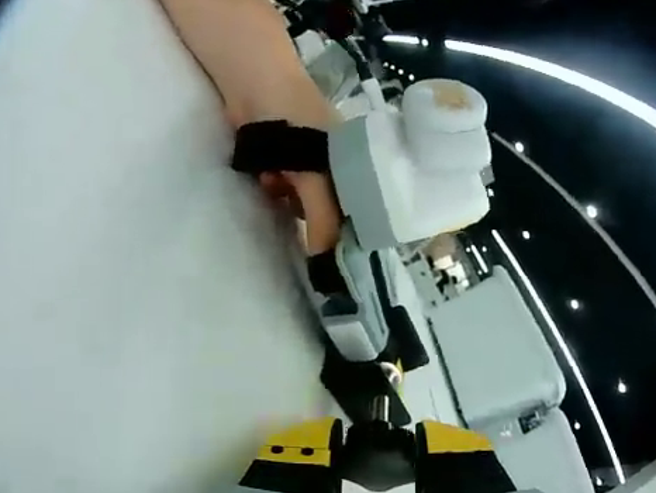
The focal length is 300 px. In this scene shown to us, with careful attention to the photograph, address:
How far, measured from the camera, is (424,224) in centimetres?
12.9

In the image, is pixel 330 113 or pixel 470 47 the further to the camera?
pixel 470 47

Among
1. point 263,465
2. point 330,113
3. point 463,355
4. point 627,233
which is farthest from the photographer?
point 627,233

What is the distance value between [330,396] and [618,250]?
132.10 inches

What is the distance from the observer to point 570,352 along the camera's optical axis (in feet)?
11.351

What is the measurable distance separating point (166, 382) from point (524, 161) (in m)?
4.614

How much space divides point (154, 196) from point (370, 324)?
0.119 m

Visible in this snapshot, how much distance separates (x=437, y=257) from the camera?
421.3 centimetres

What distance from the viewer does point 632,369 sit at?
1.966 meters

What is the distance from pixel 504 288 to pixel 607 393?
14.611 ft

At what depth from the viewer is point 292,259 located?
0.191m

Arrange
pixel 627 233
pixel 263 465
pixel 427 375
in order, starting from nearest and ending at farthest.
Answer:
pixel 263 465 → pixel 427 375 → pixel 627 233

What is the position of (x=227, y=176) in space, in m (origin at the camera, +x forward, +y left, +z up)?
(0.155, 0.056, 0.039)

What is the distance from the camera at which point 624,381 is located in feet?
6.998

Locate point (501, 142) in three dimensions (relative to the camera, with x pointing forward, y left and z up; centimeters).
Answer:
(401.1, -270.3, 176.6)

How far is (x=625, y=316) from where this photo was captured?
2129 mm

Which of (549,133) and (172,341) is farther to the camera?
(549,133)

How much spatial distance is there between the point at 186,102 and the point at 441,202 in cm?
14.4

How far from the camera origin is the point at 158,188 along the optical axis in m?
0.102

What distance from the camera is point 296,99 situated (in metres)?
0.152

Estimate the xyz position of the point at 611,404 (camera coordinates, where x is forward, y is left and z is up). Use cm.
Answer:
(237.1, -408.8, -229.1)

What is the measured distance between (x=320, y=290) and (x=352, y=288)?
30 mm

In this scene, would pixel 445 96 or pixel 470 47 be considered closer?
pixel 445 96
